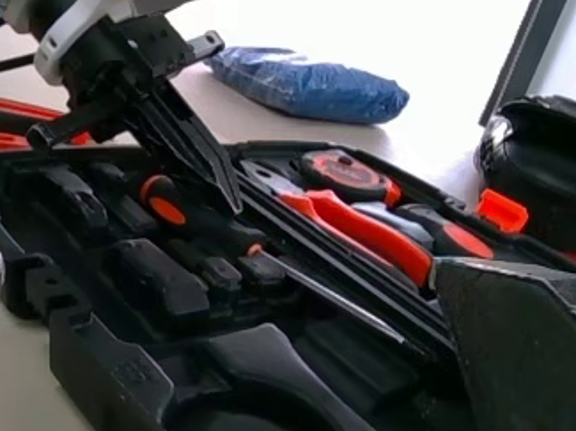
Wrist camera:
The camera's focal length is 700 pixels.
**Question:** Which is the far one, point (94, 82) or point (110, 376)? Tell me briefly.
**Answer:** Of point (94, 82) and point (110, 376), the more remote from the camera is point (94, 82).

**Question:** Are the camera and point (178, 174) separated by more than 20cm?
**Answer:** yep

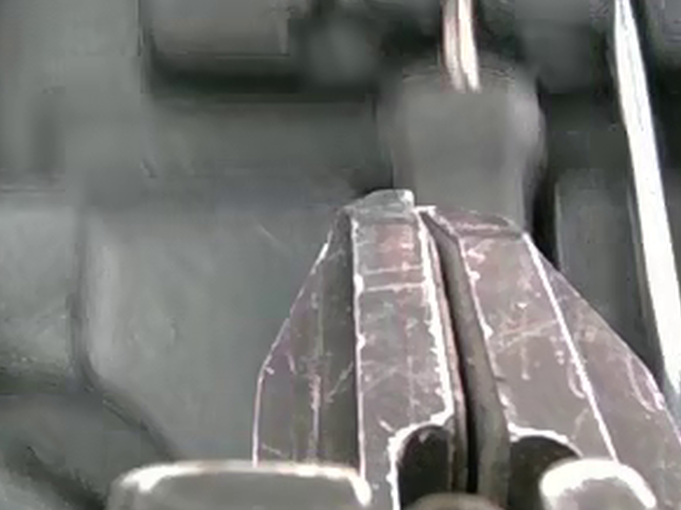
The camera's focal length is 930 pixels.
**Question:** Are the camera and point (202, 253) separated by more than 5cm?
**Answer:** yep

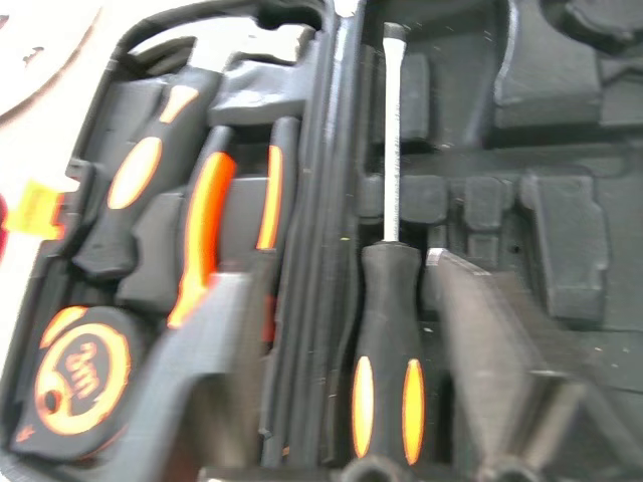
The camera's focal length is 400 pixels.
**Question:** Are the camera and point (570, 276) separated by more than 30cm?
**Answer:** nope

